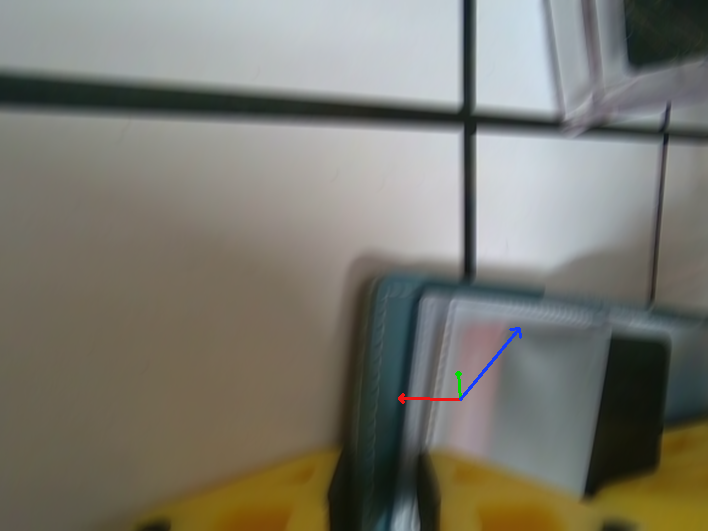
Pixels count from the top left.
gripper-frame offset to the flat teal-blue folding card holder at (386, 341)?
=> right: 0.0 centimeters / up: 2.6 centimeters / forward: 0.6 centimeters
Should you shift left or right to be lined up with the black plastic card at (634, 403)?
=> right
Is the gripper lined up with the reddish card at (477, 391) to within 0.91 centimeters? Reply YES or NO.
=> NO
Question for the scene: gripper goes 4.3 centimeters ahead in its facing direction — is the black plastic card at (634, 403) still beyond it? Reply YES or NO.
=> NO
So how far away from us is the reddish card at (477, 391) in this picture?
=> 9.8 centimeters
